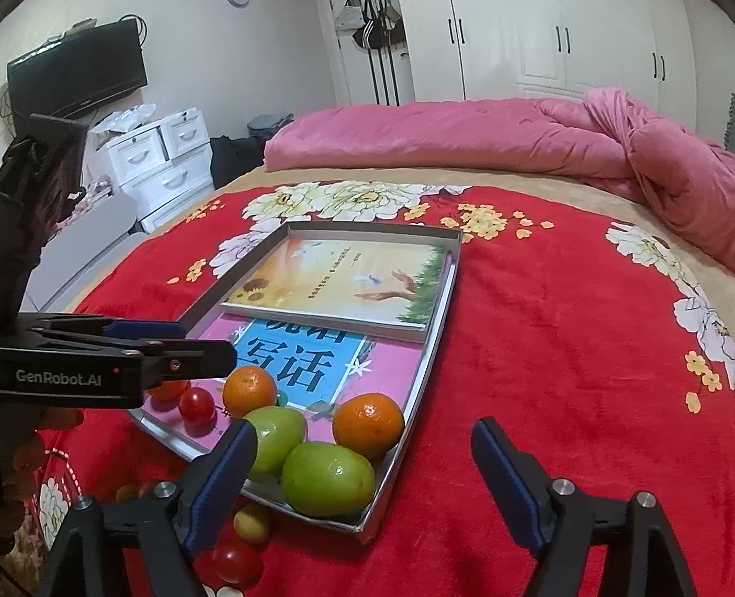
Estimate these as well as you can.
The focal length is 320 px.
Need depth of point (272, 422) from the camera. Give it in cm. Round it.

16cm

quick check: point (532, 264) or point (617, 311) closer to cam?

point (617, 311)

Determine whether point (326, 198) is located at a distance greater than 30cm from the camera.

yep

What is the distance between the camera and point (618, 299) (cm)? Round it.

23cm

